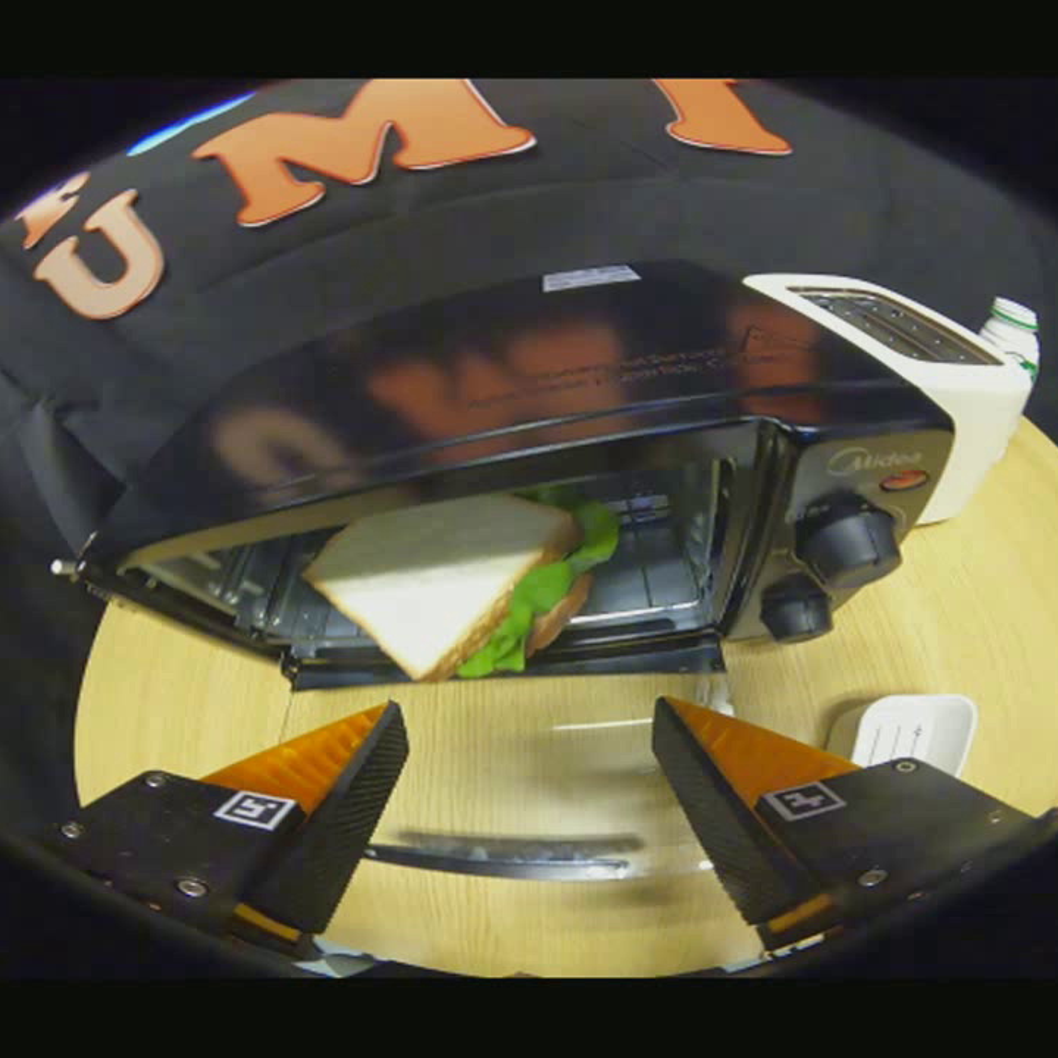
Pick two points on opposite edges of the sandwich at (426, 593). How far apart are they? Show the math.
Actual size ≈ 13.5 cm
Edge pixels: (335, 607), (591, 570)
Size in the image = √((591 - 335)² + (607 - 570)²) = 259 px
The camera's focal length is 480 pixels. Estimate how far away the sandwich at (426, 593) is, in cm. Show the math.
Depth = focal length × actual size / size in the image = 480 × 13.5 / 259 = 25.0 cm
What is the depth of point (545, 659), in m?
0.271
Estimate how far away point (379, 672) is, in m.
0.298
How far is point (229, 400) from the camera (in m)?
0.265
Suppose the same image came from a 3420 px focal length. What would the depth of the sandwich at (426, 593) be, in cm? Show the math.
Depth = focal length × actual size / size in the image = 3420 × 13.5 / 259 = 178.3 cm
